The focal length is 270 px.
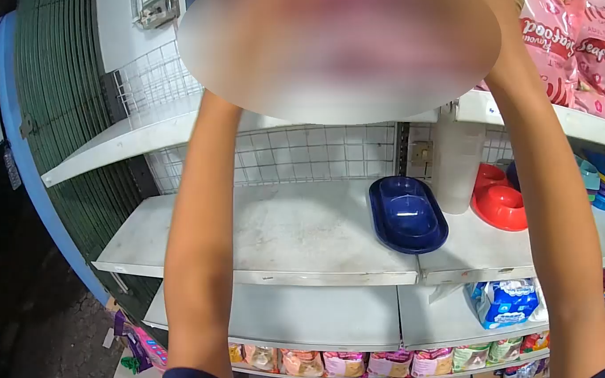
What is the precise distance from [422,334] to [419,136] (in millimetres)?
559

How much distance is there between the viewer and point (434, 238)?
471mm

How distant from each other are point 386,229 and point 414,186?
152 millimetres

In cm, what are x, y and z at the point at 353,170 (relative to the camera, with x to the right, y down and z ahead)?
(15.2, -5.8, 81.1)

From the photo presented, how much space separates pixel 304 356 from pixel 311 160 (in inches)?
24.05

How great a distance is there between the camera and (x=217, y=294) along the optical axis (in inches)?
9.07

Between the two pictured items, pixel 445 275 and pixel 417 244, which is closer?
pixel 445 275

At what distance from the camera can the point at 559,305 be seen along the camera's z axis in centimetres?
15.0

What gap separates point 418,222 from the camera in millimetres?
501

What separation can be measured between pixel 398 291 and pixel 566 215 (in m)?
0.66

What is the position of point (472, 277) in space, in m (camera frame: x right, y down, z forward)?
(0.295, 0.149, 0.388)

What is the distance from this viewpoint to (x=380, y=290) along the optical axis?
2.368 feet

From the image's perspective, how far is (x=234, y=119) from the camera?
0.686 ft

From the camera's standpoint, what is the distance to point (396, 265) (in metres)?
0.45

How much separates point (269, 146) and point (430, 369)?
87.0cm

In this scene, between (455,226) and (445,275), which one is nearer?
(445,275)

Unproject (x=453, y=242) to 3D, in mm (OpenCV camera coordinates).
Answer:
(291, 99, 462)

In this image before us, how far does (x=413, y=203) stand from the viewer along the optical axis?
531 mm

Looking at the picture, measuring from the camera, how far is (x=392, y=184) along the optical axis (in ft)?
2.00

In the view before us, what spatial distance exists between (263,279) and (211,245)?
289 mm
